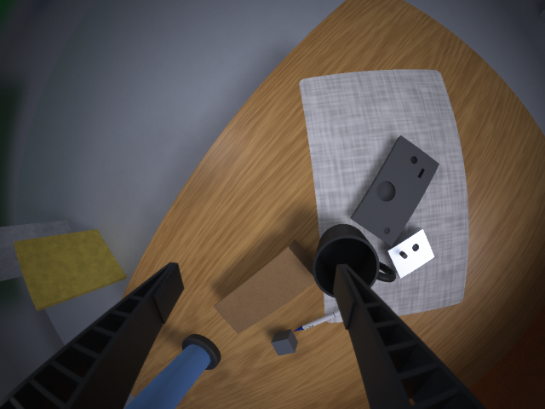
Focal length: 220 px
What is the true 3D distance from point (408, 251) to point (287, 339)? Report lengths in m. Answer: 0.232
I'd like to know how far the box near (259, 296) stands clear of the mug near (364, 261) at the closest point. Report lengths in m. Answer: 0.008
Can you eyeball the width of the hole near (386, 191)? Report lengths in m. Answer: 0.028
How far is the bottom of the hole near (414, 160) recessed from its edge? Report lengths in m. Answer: 0.008
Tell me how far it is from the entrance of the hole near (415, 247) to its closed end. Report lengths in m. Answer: 0.011
